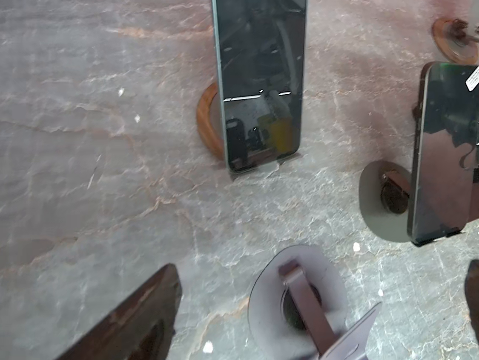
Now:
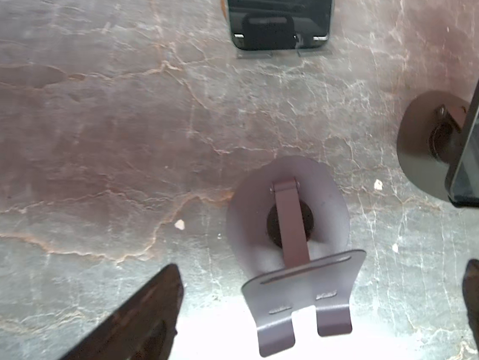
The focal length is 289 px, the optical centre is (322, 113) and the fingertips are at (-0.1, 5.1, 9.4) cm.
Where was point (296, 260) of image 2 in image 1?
[323, 334]
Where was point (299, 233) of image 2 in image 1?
[318, 311]
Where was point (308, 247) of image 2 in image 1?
[327, 320]
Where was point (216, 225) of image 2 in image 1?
[241, 334]
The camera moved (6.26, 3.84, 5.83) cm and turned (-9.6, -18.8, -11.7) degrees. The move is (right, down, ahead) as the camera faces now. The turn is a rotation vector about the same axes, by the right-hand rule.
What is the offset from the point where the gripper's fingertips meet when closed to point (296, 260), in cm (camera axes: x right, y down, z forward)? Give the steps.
Same point in image 1: (323, 334)
Lens distortion: small
With the camera's turn undone = (323, 334) rotated by (9.6, 18.8, 11.7) degrees = (377, 276)
Parallax in x = 377 - 296 = 81 px
Pixels from centre = 377 - 322 = 55 px
Depth = (focal length · move right - pixels from centre · move ahead) / parallax = (289 · 6.26 - 55 · 5.83) / 81 = (1809.14 - 320.65) / 81 = 1488.49 / 81 = 18.4 cm
Right of the camera ≈ -1.7 cm
Down from the camera ≈ 8.8 cm
Offset = (right, down, depth) - fingertips = (-1.7, 8.8, 18.4) - (-0.1, 5.1, 9.4) = (-1.6, 3.7, 9.0) cm
Is that point where the fingertips would close? no
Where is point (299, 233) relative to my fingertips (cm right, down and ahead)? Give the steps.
Same point in image 1: (318, 311)
Lens distortion: small
With the camera's turn undone = (318, 311) rotated by (9.6, 18.8, 11.7) degrees = (377, 256)
Parallax in x = 377 - 299 = 78 px
Pixels from centre = 377 - 322 = 55 px
Depth = (focal length · move right - pixels from centre · move ahead) / parallax = (289 · 6.26 - 55 · 5.83) / 78 = (1809.14 - 320.65) / 78 = 1488.49 / 78 = 19.1 cm
Right of the camera ≈ -1.5 cm
Down from the camera ≈ 7.4 cm
Offset = (right, down, depth) - fingertips = (-1.5, 7.4, 19.1) - (-0.1, 5.1, 9.4) = (-1.4, 2.3, 9.7) cm
Is that point where the fingertips would close? no
